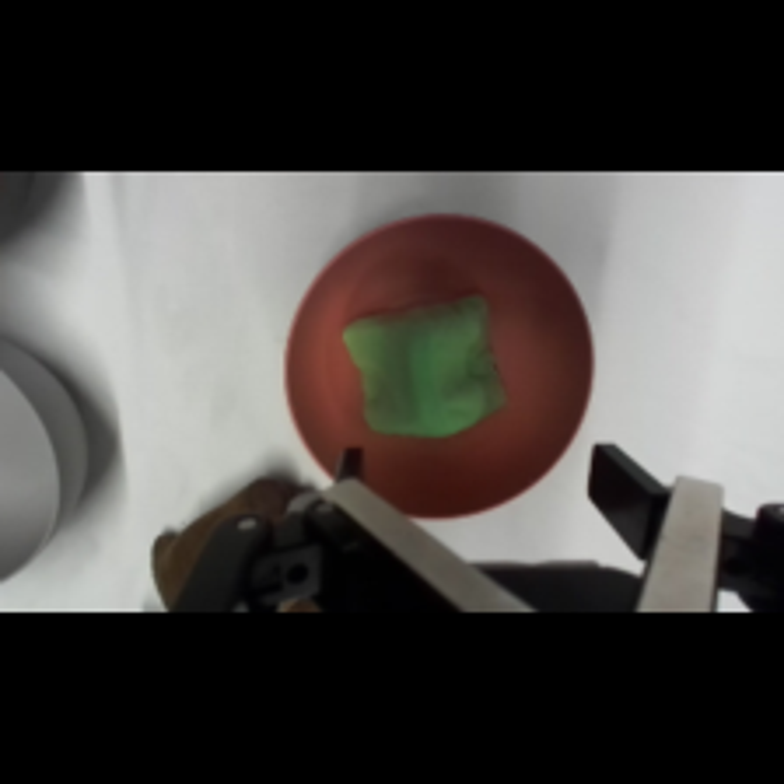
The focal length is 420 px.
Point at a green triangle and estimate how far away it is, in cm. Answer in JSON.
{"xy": [421, 369], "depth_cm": 24.7}
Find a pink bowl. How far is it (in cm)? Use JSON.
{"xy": [533, 288], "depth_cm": 24.2}
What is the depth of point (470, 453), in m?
0.288
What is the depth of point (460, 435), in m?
0.296
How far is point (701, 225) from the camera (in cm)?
27.4
